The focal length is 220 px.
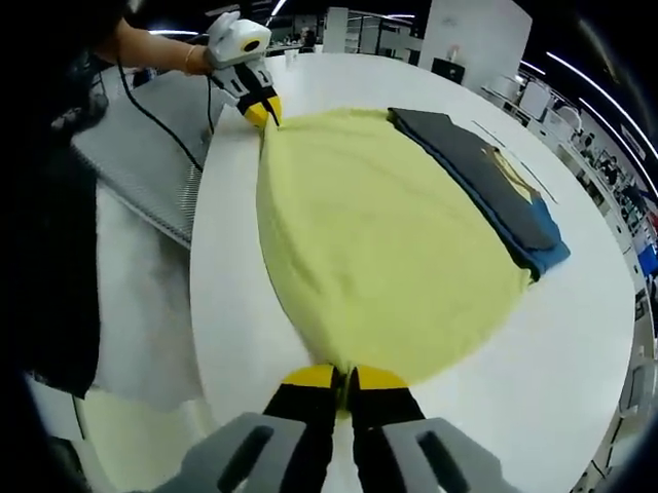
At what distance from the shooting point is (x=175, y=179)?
17.7cm

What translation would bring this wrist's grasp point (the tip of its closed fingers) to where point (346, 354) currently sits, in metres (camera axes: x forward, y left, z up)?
(-0.014, 0.008, 0.005)

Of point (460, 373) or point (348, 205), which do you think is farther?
point (348, 205)

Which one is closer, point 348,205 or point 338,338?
point 338,338

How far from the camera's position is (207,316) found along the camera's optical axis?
0.413 ft

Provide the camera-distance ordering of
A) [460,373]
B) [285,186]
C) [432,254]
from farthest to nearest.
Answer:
[285,186] → [432,254] → [460,373]

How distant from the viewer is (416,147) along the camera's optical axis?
24.6 cm

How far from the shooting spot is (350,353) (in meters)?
0.115

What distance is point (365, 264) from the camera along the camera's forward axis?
5.78 inches

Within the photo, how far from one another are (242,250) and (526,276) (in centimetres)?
25.7

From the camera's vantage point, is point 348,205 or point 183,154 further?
point 183,154

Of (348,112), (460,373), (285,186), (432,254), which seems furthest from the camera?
(348,112)

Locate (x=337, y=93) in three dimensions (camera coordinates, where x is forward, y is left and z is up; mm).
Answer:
(355, 8, 360)

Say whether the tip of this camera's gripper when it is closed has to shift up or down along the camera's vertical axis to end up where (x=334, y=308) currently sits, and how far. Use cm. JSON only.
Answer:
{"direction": "up", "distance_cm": 2.9}

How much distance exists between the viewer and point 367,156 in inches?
8.73

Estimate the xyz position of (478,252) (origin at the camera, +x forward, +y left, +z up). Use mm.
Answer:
(164, -121, 11)

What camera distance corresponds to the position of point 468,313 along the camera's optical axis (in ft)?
0.432

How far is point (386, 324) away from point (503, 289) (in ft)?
0.360

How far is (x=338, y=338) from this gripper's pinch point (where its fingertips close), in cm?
2.1

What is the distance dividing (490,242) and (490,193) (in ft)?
0.267

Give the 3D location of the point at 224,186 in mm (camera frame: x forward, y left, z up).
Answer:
(192, 121, 81)

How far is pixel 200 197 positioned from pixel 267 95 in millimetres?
177

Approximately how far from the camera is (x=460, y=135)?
29.0 centimetres

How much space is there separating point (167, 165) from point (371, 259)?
242 millimetres

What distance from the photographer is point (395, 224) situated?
168 millimetres

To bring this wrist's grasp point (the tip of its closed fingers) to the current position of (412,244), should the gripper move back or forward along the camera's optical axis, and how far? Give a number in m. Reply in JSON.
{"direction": "forward", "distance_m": 0.031}

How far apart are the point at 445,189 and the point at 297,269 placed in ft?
0.579
